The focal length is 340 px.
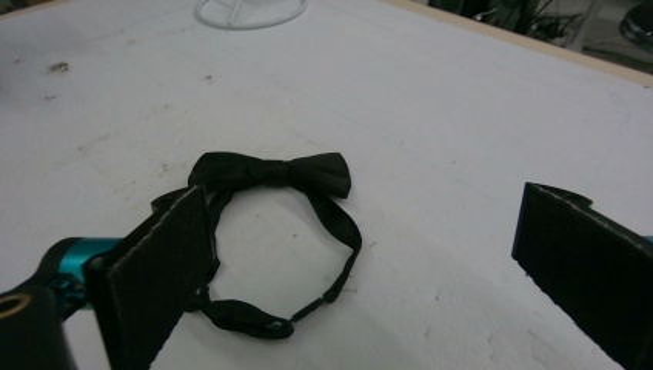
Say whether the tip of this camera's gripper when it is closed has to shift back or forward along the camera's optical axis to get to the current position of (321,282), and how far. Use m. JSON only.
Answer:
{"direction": "forward", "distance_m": 0.060}

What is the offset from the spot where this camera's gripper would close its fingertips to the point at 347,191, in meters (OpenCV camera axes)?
(0.004, -0.002, 0.091)

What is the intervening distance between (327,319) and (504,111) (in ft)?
0.700

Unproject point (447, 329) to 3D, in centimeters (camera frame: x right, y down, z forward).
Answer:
(5.7, 6.8, 15.6)

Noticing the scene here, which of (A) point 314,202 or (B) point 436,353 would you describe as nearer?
(B) point 436,353

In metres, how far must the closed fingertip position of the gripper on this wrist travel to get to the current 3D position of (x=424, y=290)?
0.084

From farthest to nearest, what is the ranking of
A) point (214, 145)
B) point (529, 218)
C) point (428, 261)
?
point (214, 145)
point (428, 261)
point (529, 218)

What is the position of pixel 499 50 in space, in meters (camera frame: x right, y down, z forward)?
(0.172, -0.133, 0.329)

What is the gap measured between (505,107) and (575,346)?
182 millimetres

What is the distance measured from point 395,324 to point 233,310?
77mm

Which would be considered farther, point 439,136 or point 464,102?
point 464,102

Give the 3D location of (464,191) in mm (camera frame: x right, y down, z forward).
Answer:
(87, 5, 211)

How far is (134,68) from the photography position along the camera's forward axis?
32.4 cm

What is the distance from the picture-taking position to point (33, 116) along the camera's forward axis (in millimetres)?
276

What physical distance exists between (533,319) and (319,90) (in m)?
0.223

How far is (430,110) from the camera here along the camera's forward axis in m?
0.268

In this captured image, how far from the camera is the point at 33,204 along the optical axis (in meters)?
0.212

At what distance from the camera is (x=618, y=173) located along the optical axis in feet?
0.715

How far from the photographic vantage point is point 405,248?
185 mm

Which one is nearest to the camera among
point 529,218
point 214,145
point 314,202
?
point 529,218

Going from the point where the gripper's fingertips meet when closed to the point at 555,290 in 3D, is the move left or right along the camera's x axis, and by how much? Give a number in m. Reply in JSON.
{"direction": "right", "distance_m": 0.044}

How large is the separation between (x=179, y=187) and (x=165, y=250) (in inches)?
6.26

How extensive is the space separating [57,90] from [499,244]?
37.9 cm

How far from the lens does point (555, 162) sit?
22.6 cm

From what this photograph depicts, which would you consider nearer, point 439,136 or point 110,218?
point 110,218

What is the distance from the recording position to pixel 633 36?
32.64 inches

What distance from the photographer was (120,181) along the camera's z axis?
0.734 ft
